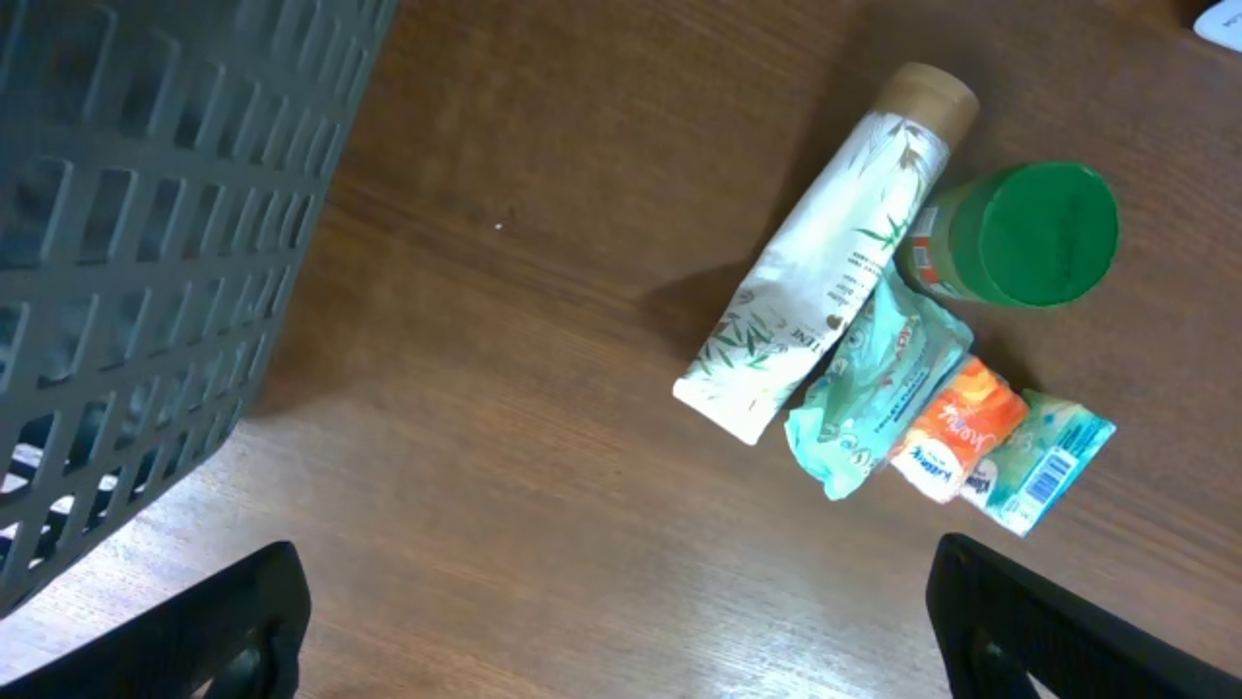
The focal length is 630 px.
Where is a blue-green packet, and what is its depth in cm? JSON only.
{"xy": [1019, 482], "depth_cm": 33.4}
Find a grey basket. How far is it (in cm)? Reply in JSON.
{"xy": [179, 99], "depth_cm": 17.2}
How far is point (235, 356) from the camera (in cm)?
28.9
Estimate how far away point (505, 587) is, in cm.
38.7
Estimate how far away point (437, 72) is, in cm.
34.0
